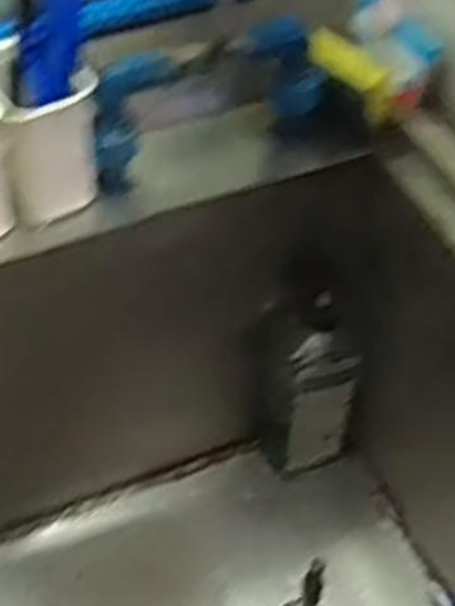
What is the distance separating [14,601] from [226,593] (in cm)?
22.9

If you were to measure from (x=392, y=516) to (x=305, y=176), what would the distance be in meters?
0.42

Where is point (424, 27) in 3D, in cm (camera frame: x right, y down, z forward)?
(16.4, -22.8, 84.8)

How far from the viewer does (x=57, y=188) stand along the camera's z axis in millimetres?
801

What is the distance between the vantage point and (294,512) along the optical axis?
1.09 metres

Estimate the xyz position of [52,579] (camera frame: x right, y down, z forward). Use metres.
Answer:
(-0.189, 0.298, 1.046)

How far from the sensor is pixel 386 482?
1.11 metres

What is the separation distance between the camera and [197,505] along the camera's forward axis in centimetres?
109.0

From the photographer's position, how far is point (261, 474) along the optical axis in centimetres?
110.6

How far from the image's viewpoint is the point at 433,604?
1033mm

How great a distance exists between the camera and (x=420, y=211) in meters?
0.84

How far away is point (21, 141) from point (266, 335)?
1.283ft

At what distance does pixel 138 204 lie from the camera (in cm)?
85.5

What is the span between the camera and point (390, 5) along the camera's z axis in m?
0.87

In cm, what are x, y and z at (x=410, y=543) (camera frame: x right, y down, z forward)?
(20.3, 26.7, 108.5)
